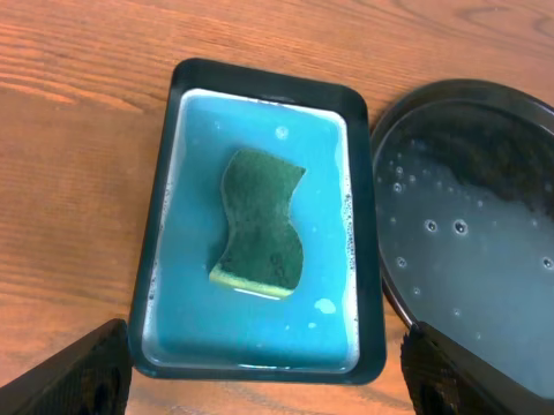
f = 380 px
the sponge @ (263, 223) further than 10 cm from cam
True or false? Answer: True.
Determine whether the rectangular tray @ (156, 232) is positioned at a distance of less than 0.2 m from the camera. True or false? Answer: False.
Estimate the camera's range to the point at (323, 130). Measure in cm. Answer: 38.5 cm.
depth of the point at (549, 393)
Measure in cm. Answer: 33.7 cm.
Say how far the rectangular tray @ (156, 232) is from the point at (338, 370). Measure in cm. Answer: 18.3 cm.
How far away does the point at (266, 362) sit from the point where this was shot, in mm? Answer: 286 mm.
